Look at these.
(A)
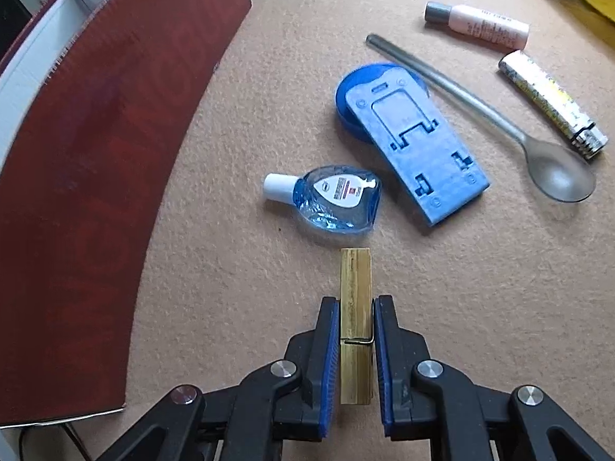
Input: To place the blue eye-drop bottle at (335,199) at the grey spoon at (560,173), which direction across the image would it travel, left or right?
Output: right
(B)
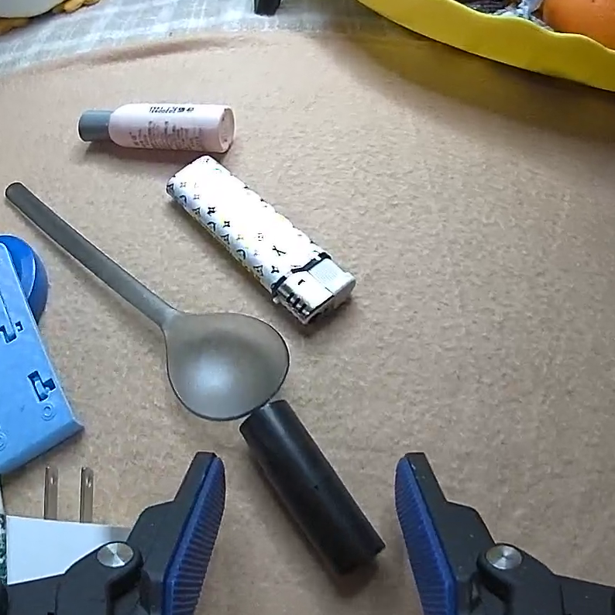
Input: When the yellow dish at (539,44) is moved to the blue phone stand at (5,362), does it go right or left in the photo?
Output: left
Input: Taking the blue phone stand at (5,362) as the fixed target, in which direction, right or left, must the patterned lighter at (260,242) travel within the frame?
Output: left
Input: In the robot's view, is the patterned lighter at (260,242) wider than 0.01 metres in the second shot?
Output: yes
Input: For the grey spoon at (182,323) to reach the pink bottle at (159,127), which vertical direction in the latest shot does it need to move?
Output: up
